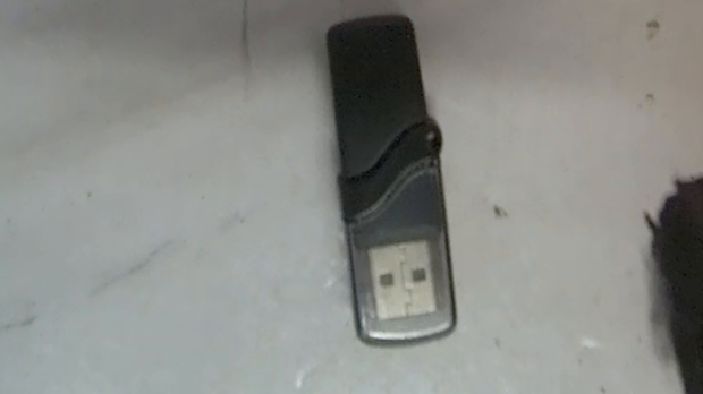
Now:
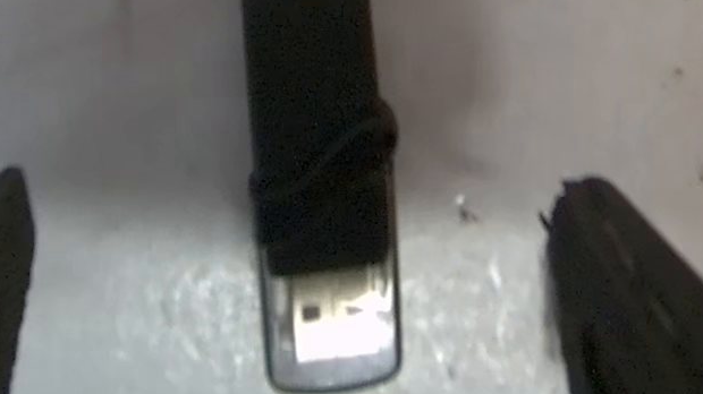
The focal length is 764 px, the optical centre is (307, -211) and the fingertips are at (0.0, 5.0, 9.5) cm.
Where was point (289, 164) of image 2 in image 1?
[360, 162]
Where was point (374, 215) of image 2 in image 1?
[425, 202]
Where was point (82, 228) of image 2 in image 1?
[217, 220]
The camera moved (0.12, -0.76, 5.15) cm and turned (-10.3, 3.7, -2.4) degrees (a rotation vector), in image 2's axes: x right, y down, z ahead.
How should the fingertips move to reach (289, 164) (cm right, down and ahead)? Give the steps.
Match in image 1: (360, 162)
Lens distortion: small
Corrected for the turn = (360, 162) rotated by (10.3, -3.7, 2.4) degrees = (297, 4)
Disparity in y = 4 - 164 = -160 px
Pixels from centre = 4 - (-211) = 215 px
Depth = (focal length * move down - pixels from centre * move ahead) / disparity = (764 * (-0.76) - 215 * 5.15) / (-160) = (-580.64 - 1107.25) / (-160) = -1687.89 / (-160) = 10.5 cm
Right of the camera ≈ -0.2 cm
Down from the camera ≈ 4.9 cm
Offset = (right, down, depth) - fingertips = (-0.2, 4.9, 10.5) - (0.0, 5.0, 9.5) = (-0.2, -0.1, 1.0) cm
Would closing now pinch that exact spot? maybe
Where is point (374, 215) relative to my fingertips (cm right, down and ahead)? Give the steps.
Match in image 1: (425, 202)
Lens distortion: small
Corrected for the turn = (425, 202) rotated by (10.3, -3.7, 2.4) degrees = (355, 40)
Disparity in y = 40 - 215 = -175 px
Pixels from centre = 40 - (-211) = 251 px
Depth = (focal length * move down - pixels from centre * move ahead) / disparity = (764 * (-0.76) - 251 * 5.15) / (-175) = (-580.64 - 1292.65) / (-175) = -1873.29 / (-175) = 10.7 cm
Right of the camera ≈ 0.9 cm
Down from the camera ≈ 5.6 cm
Offset = (right, down, depth) - fingertips = (0.9, 5.6, 10.7) - (0.0, 5.0, 9.5) = (0.9, 0.6, 1.2) cm
Would closing now pinch that exact spot? maybe
